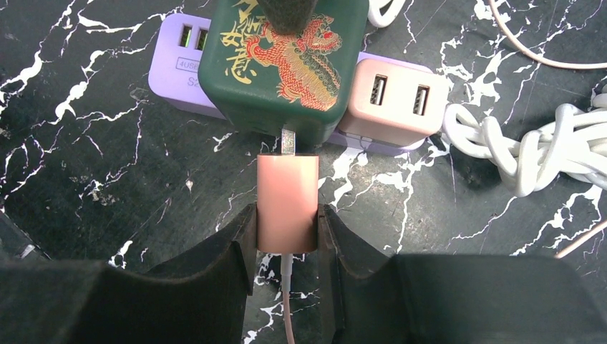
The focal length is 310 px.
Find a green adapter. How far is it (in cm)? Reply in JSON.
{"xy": [275, 78], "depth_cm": 11.0}
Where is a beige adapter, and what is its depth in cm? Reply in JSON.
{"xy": [395, 114], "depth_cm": 12.5}
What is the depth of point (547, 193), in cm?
19.9
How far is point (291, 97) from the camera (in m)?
0.110
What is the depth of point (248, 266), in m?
0.074
